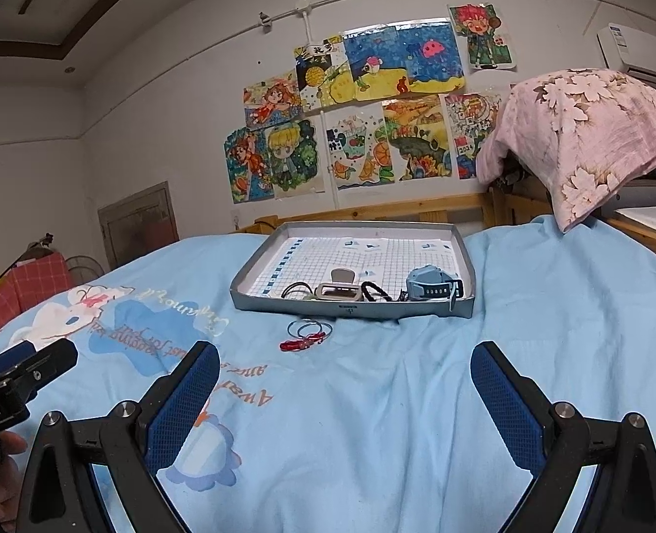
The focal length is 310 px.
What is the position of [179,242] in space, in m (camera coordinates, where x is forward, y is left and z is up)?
(0.679, 0.362, 0.056)

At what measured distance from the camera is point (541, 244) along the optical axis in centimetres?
40.3

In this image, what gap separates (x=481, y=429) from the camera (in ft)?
0.564

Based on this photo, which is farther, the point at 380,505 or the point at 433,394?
the point at 433,394

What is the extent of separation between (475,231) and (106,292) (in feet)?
4.213

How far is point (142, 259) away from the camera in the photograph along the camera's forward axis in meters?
0.634

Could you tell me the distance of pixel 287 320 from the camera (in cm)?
41.1

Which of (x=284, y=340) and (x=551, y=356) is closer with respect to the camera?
(x=551, y=356)

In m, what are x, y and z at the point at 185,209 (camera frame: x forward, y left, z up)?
(1.633, 0.837, 0.326)

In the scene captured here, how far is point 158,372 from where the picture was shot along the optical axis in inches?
11.29

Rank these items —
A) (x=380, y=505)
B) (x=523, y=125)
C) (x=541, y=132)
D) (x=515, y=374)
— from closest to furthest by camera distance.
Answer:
(x=515, y=374)
(x=380, y=505)
(x=541, y=132)
(x=523, y=125)

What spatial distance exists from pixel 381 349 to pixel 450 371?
0.082 meters

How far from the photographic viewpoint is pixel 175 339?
0.365 meters

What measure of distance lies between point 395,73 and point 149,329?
129.7 centimetres

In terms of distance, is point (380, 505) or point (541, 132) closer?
point (380, 505)

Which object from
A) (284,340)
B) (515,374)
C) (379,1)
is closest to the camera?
(515,374)

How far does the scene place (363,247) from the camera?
56.7 centimetres

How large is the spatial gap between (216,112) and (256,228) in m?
0.696

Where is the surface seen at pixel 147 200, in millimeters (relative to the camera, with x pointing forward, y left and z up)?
(1717, 1186, 418)

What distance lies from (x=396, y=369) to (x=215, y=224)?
5.004 ft

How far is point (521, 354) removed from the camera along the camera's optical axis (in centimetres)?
21.4

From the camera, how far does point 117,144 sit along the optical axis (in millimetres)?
1689

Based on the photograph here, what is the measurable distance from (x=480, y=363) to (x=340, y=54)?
1446mm
